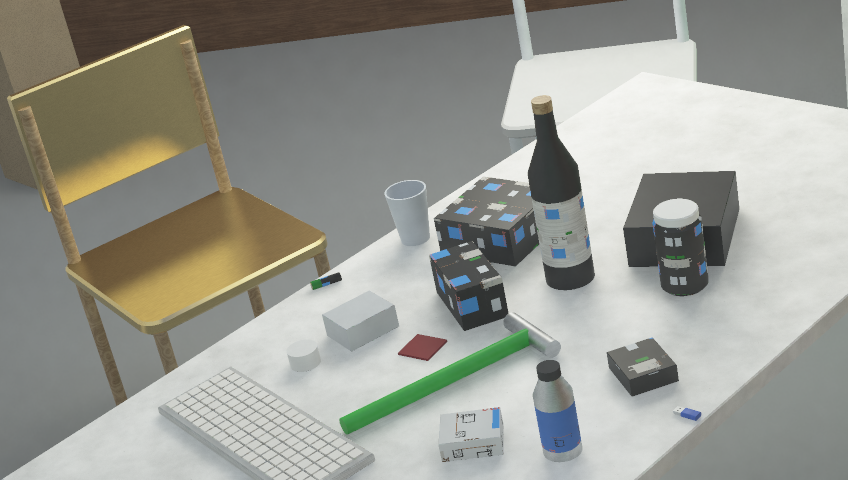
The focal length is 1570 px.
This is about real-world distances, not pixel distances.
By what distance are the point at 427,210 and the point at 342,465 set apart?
0.637m

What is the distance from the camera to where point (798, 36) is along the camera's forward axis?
190.48 inches

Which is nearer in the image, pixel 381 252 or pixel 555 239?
pixel 555 239

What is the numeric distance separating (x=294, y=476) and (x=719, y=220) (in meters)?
0.752

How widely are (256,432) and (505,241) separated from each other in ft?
1.742

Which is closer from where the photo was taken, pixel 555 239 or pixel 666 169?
pixel 555 239

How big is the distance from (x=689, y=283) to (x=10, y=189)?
314.7cm

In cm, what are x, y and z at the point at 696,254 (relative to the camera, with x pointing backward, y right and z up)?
(-227.2, 39.4, -2.1)

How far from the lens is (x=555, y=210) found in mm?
2318

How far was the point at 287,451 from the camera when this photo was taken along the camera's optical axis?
6.945ft

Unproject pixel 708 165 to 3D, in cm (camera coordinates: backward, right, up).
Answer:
(-265.5, 48.1, 12.6)

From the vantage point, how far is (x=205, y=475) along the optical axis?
2133 millimetres

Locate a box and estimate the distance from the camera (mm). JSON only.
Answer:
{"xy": [471, 434], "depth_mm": 2051}

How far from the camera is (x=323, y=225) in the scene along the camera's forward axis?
4.311 m

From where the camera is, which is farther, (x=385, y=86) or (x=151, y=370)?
(x=385, y=86)

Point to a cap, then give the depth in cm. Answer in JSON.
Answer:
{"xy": [303, 355], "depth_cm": 230.7}

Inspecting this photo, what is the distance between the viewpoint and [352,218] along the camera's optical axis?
4.315m

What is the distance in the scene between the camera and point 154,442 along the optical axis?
2228mm

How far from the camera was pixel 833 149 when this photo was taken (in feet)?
8.602
